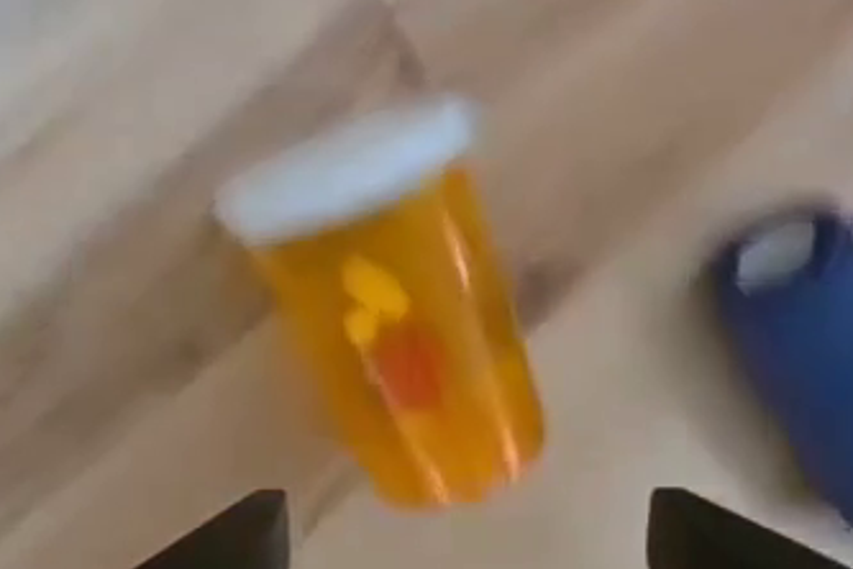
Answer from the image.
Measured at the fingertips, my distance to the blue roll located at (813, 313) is 12.5 cm.
